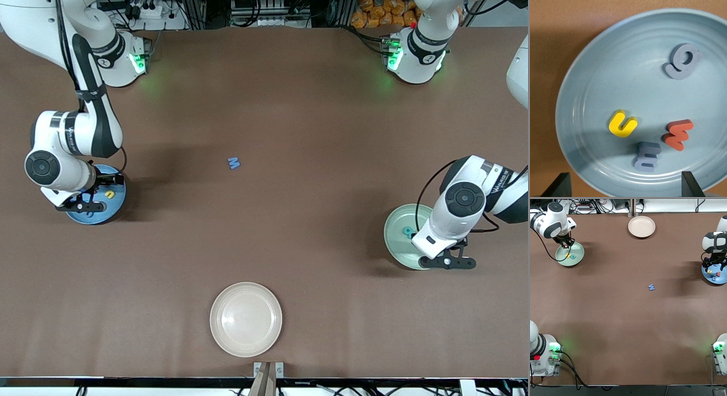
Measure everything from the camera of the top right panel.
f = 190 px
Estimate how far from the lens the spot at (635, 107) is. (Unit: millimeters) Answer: The camera is 184 mm from the spot at (635, 107).
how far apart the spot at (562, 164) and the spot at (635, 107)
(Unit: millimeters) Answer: That's roughly 105 mm.
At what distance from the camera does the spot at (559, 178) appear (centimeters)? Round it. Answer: About 14 cm from the camera.
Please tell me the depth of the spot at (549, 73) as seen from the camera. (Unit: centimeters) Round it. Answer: 17 cm or so.
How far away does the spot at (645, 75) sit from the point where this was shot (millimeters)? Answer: Maybe 173 mm.
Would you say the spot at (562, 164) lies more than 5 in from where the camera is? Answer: Yes
